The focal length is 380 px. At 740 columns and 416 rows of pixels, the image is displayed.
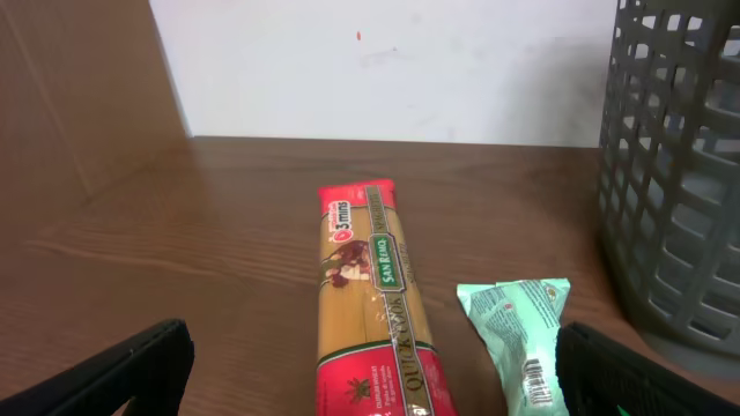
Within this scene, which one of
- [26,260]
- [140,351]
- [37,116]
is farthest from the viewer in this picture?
[37,116]

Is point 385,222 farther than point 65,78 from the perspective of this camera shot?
No

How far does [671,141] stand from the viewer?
210 millimetres

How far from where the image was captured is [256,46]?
2.000 feet

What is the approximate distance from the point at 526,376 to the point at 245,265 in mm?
284

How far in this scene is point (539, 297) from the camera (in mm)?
263

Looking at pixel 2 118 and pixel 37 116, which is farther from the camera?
pixel 37 116

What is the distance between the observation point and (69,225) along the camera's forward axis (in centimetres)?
48.5

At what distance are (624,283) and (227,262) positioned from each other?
36.8 centimetres

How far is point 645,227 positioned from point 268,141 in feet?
1.93

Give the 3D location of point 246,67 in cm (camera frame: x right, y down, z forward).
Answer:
(-21.3, -23.9, 63.3)

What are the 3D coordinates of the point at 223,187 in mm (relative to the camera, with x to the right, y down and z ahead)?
(-216, -30, 543)

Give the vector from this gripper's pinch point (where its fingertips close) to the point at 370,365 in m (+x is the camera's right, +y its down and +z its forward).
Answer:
(0.000, 0.067, 0.145)

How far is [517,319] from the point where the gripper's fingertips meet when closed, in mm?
187

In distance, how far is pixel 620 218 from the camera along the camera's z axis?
0.30 metres

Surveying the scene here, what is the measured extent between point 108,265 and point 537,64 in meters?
0.60

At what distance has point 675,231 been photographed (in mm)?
216

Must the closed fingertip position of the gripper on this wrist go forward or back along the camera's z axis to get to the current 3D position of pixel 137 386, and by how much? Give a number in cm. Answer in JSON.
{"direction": "back", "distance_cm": 1.8}

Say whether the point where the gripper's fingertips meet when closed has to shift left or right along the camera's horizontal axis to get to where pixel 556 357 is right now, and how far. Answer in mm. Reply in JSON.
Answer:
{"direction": "right", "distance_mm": 48}

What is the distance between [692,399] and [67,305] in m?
0.46

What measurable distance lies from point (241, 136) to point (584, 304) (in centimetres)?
62.3

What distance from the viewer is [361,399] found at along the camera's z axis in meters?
0.22

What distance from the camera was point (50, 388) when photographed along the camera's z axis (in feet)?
0.20

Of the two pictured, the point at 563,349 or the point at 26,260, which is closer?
the point at 563,349

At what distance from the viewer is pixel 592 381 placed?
0.258 ft

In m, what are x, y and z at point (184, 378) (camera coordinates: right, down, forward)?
(-0.048, 0.043, 0.095)

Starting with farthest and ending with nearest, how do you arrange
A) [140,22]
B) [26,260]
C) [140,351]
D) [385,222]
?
[140,22], [26,260], [385,222], [140,351]
